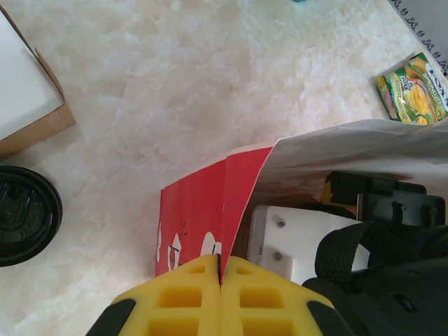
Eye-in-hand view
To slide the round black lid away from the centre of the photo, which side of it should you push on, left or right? right
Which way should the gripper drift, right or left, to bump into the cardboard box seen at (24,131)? left
